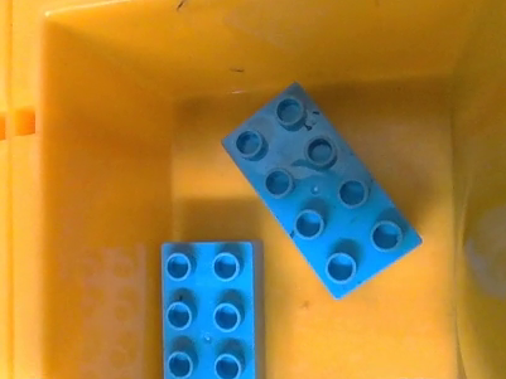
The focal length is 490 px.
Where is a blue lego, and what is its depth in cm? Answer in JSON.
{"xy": [347, 228], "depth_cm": 14.9}
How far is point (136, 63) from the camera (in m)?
0.145
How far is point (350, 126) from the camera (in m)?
0.168
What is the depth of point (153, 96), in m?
0.168
